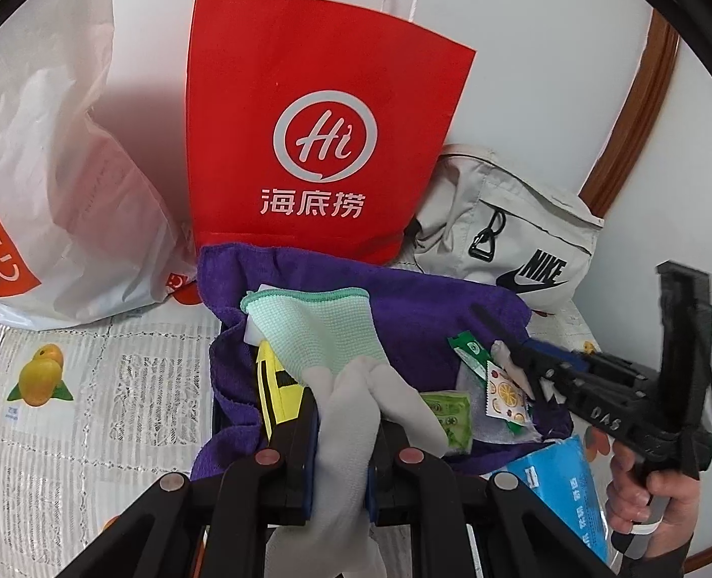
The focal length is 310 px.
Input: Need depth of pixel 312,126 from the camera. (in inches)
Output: 8.7 in.
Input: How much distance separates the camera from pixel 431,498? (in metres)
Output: 0.059 m.
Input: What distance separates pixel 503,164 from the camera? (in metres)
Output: 0.303 m.
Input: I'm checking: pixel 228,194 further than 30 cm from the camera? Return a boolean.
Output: False
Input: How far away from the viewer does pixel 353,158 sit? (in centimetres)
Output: 25.4 cm.
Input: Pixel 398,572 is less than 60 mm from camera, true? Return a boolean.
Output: False
